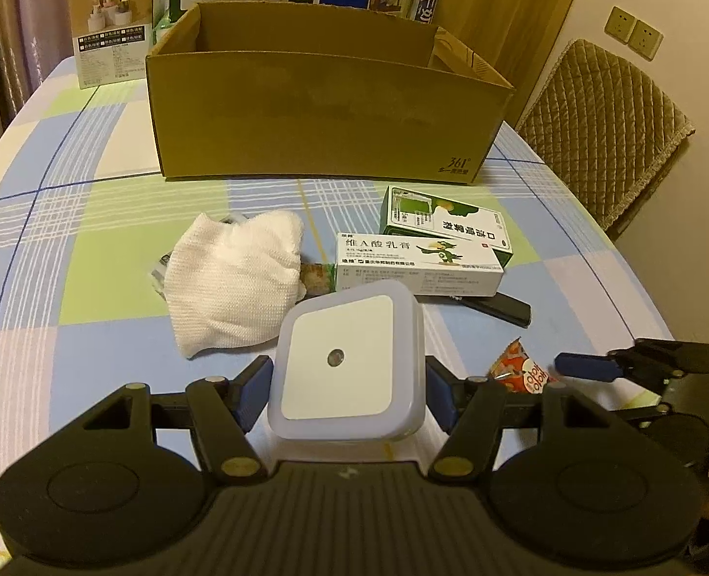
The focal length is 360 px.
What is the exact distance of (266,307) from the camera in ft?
0.70

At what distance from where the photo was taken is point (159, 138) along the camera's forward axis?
273 millimetres

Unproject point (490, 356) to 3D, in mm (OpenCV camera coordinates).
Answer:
(106, 54, 269)

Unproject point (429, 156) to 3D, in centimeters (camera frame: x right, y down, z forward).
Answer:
(7.8, -13.4, 35.5)

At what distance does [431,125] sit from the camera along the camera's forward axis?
0.32m

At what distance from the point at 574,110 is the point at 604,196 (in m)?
0.25

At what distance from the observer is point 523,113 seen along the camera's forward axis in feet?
3.26

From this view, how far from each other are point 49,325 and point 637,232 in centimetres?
112.0

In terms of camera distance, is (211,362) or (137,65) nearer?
(211,362)

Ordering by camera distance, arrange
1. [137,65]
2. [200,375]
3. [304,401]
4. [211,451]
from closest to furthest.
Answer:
[211,451], [304,401], [200,375], [137,65]

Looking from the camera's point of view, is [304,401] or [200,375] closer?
[304,401]

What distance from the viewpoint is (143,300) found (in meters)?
0.24

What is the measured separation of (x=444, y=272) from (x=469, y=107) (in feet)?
0.56

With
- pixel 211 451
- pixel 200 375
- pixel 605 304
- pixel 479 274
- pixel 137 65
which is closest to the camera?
pixel 211 451

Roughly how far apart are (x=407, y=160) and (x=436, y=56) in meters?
0.21

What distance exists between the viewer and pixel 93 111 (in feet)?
1.19

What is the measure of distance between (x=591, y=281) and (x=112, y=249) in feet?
1.56

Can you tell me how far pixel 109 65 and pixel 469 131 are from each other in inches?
20.47

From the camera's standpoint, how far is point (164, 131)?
0.882ft

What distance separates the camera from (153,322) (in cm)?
22.9

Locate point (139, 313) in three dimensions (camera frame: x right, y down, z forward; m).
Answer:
(-0.154, 0.019, 0.230)

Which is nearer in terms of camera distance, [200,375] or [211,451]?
[211,451]

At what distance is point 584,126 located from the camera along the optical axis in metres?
0.75
